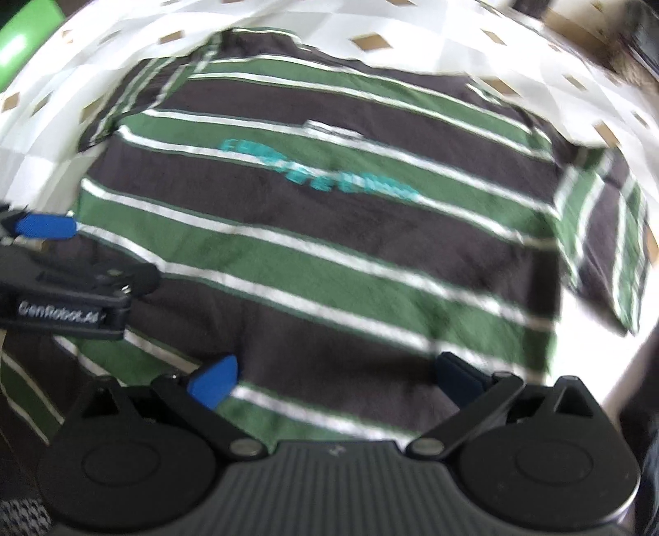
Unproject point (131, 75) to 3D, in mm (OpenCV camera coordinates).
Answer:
(-258, -262, 250)

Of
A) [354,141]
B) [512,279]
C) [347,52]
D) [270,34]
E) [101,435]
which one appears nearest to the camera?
[101,435]

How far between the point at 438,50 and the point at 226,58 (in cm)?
27.0

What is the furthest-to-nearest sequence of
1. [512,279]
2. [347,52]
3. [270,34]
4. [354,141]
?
[347,52]
[270,34]
[354,141]
[512,279]

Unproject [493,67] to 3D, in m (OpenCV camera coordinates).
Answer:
(0.218, -0.302, 0.305)

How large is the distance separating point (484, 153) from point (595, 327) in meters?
0.15

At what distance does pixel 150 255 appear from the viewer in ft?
0.56

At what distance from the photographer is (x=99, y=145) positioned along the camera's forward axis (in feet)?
0.69

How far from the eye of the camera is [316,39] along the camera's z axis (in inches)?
11.90

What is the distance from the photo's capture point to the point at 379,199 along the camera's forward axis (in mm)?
179

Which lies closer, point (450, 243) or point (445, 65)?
point (450, 243)

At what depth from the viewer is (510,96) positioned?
0.28 m

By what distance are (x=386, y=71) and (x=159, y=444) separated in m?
0.29

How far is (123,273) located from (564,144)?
350 millimetres

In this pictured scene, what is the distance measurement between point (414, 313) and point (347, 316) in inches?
1.41

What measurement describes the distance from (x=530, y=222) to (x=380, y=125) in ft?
0.41

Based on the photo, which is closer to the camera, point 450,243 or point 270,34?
point 450,243

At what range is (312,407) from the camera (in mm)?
145

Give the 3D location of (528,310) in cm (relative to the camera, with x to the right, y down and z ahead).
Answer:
(11.2, 1.5, 15.5)

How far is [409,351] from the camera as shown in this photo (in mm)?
153

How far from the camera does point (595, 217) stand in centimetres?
17.9

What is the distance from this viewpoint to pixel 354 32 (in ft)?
1.00

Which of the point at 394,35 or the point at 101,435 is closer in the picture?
the point at 101,435
